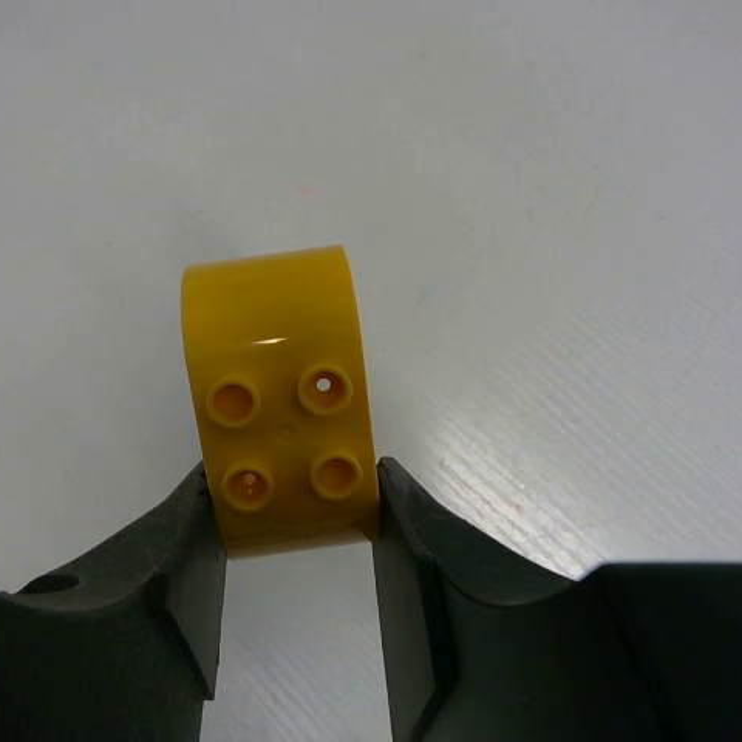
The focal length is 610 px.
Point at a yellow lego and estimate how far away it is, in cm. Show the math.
Pixel: (268, 323)
Edges: (261, 257), (299, 548)
Size in the image = √((299 − 261)² + (548 − 257)²) = 293 px
Physical size ≈ 5.8 cm
Depth = focal length × physical size / size in the image = 610 × 5.8 / 293 = 12.1 cm
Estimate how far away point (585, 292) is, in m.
0.246
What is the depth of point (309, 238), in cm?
26.5
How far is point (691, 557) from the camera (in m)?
0.229
